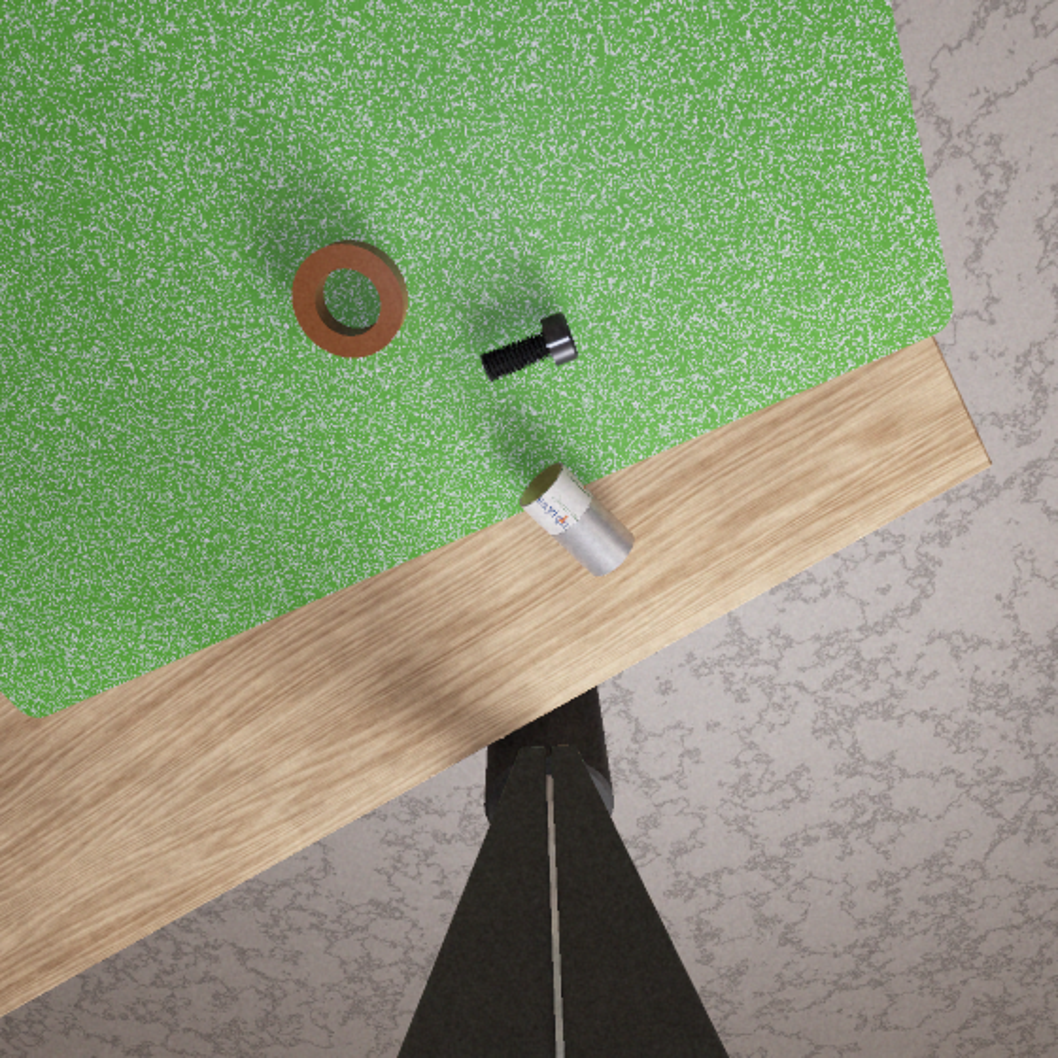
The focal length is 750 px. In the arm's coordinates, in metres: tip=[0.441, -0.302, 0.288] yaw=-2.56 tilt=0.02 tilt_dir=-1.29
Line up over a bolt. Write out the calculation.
Bolt: at (533, 350)
Where the gripper would land: (529, 363)
Gap right in the image ≈ 0.002 m
Gap up in the image ≈ 0.011 m
Image right, in the arm's axes = (cos(yaw), sin(yaw)) = (cos(-2.56), sin(-2.56)) = (-0.836, -0.549)
Image up, in the arm's axes = (-sin(yaw), cos(yaw)) = (0.549, -0.836)
Move = gap right · image right + gap up · image up = 0.002 · (-0.836, -0.549) + 0.011 · (0.549, -0.836) = (0.004, -0.010) m
Goal = tip + move = (0.441, -0.302) + (0.004, -0.010) = (0.445, -0.312) m
Length of the move = √(0.004² + (-0.010)²) = 0.011 m
Already lined up (within 0.02 m)? 0.011 < 0.02, so yes
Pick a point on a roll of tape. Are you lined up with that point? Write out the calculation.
Roll of tape: at (324, 318)
Where the gripper would land: (529, 363)
Gap right in the image ≈ -0.100 m
Gap up in the image ≈ 0.031 m
Image right, in the arm's axes = (cos(yaw), sin(yaw)) = (cos(-2.56), sin(-2.56)) = (-0.836, -0.549)
Image up, in the arm's axes = (-sin(yaw), cos(yaw)) = (0.549, -0.836)
Move = gap right · image right + gap up · image up = -0.100 · (-0.836, -0.549) + 0.031 · (0.549, -0.836) = (0.101, 0.029) m
Goal = tip + move = (0.441, -0.302) + (0.101, 0.029) = (0.542, -0.273) m
Length of the move = √(0.101² + 0.029²) = 0.105 m
Lined up (within 0.02 m)? 0.105 ≥ 0.02, so no
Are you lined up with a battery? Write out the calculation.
Battery: at (577, 520)
Where the gripper would land: (529, 363)
Gap right in the image ≈ 0.022 m
Gap up in the image ≈ -0.079 m
Image right, in the arm's axes = (cos(yaw), sin(yaw)) = (cos(-2.56), sin(-2.56)) = (-0.836, -0.549)
Image up, in the arm's axes = (-sin(yaw), cos(yaw)) = (0.549, -0.836)
Move = gap right · image right + gap up · image up = 0.022 · (-0.836, -0.549) + (-0.079) · (0.549, -0.836) = (-0.062, 0.054) m
Goal = tip + move = (0.441, -0.302) + (-0.062, 0.054) = (0.379, -0.248) m
Length of the move = √((-0.062)² + 0.054²) = 0.082 m
Lined up (within 0.02 m)? 0.082 ≥ 0.02, so no
